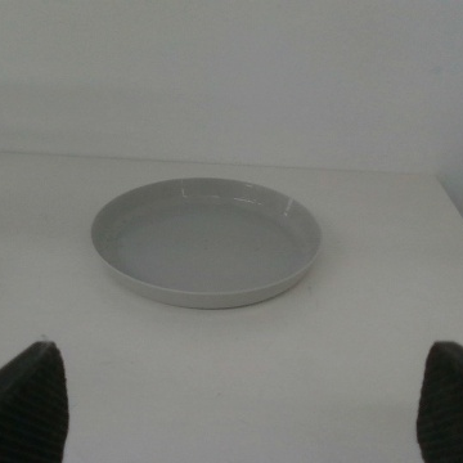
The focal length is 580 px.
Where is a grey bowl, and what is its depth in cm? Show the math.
Location: (207, 238)
Endpoints: (93, 243), (320, 243)
Apparent size = 320 - 93 = 227 px
Physical size: about 17.8 cm
Depth = focal length * physical size / apparent size = 580 * 17.8 / 227 = 45.5 cm
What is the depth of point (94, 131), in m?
0.62
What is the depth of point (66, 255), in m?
0.46
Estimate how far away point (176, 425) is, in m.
0.31
